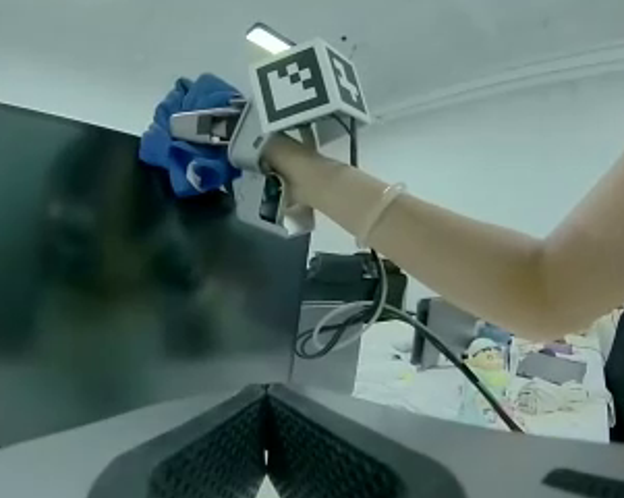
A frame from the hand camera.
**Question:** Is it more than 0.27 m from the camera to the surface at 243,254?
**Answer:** yes

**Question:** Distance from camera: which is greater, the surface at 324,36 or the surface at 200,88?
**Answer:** the surface at 324,36

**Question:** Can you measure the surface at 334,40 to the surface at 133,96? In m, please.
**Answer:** about 2.18 m

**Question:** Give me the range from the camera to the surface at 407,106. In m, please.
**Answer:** about 3.18 m

